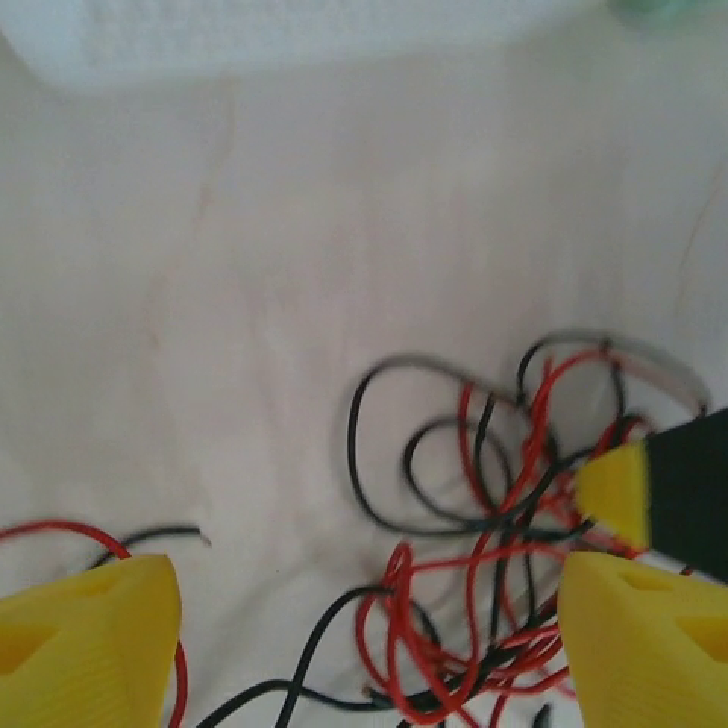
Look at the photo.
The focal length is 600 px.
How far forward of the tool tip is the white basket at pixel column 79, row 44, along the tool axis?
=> The white basket at pixel column 79, row 44: 14.4 centimetres.
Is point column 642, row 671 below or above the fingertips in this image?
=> Point column 642, row 671 appears below the fingertips in the image.
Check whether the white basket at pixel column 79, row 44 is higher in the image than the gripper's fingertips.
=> Yes.
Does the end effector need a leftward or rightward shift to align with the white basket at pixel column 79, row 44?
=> Pretty sure it's left.
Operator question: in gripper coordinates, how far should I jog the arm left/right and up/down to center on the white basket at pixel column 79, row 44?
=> You'd move 9.2 centimetres left and 8.2 centimetres up.
